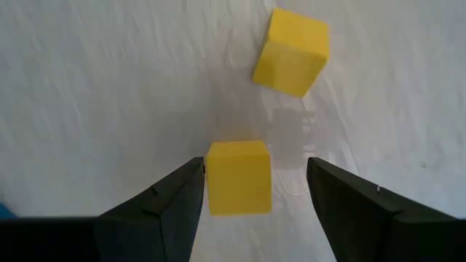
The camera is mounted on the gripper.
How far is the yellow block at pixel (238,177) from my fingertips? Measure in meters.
0.009 meters
